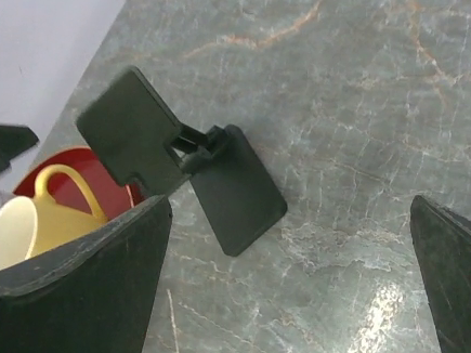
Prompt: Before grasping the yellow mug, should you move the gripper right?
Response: No

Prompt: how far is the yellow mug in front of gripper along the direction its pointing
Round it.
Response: 0.11 metres along the approach axis.

